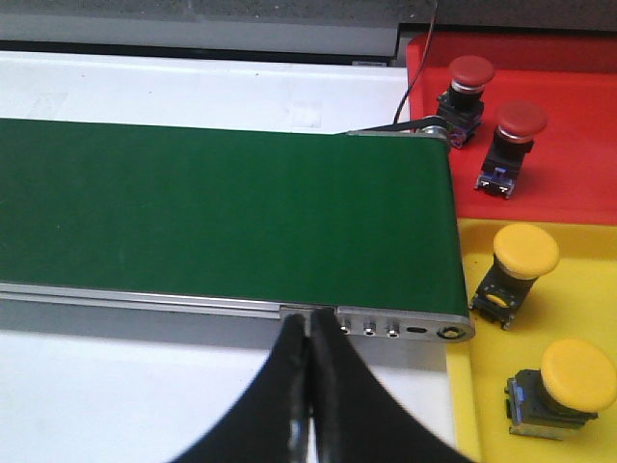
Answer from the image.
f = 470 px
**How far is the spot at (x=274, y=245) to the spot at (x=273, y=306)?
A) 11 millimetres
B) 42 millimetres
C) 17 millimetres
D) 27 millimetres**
B

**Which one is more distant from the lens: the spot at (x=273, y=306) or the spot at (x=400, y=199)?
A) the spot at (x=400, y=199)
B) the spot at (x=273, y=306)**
A

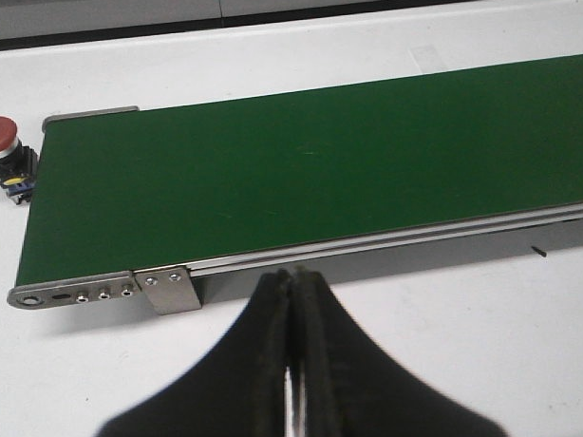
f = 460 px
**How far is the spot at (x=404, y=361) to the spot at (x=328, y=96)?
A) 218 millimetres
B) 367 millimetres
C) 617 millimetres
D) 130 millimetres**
A

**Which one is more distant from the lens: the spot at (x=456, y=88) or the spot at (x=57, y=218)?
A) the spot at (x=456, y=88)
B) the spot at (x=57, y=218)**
A

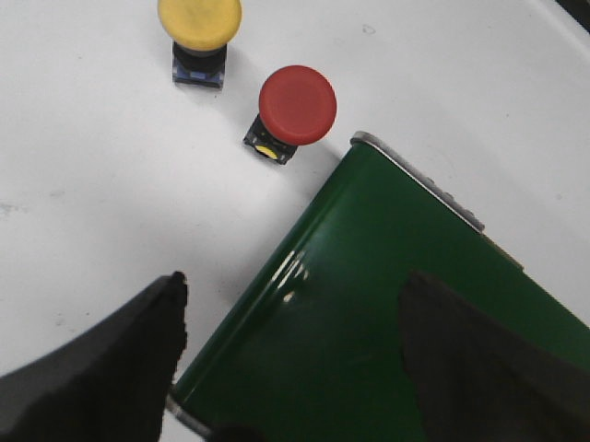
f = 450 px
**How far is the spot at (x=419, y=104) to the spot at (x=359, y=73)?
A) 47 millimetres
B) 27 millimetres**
A

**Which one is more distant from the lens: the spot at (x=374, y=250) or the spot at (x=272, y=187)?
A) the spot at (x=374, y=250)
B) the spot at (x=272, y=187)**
B

